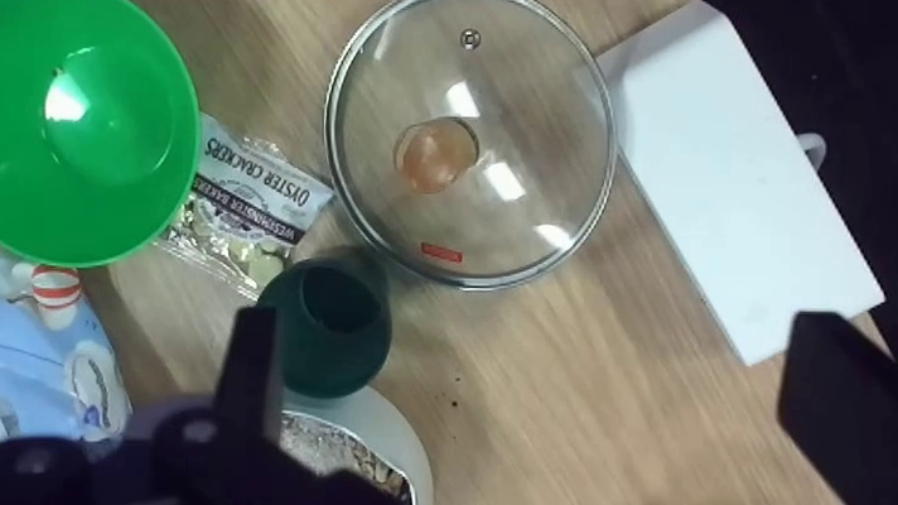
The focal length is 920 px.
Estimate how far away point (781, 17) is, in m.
1.231
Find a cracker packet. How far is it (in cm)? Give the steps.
Pixel: (241, 206)
Endpoints: (203, 267), (273, 146)
Size in pixels = sqrt((273 - 203)^2 + (267 - 146)^2) = 140 px
Real size ≈ 8.7 cm
Depth = focal length * real size / size in pixels = 920 * 8.7 / 140 = 57.2 cm
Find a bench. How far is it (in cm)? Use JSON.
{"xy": [570, 439], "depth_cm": 57.7}
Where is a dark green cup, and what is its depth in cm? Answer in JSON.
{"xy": [337, 351], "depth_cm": 50.8}
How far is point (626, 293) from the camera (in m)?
0.555
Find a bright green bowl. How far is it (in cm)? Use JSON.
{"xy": [64, 124], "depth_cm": 57.4}
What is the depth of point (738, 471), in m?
0.567
